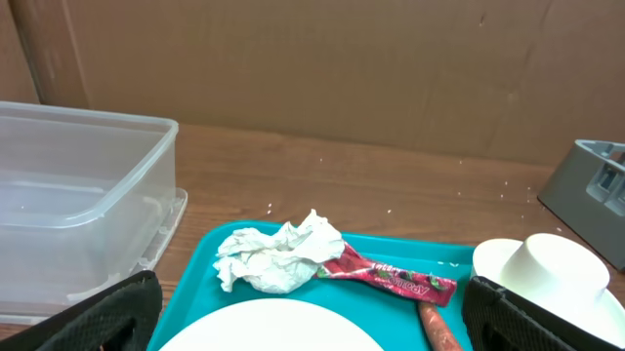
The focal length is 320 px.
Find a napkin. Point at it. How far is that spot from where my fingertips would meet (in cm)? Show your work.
Where the fingertips would meet: pixel (310, 288), depth ≈ 9.5 cm
Napkin: pixel (276, 259), depth ≈ 27.5 cm
Forward = object depth - fingertip depth = 27.5 - 9.5 = 18.0 cm
Right of the fingertips ≈ -3.1 cm
Down from the fingertips ≈ 3.8 cm
Distance = √(forward² + right² + down²) = √(18.0² + (-3.1)² + 3.8²) = 18.7 cm
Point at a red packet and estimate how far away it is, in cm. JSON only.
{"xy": [420, 287], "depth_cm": 28.4}
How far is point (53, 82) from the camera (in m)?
0.587
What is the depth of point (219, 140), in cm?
55.7
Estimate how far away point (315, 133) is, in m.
0.618
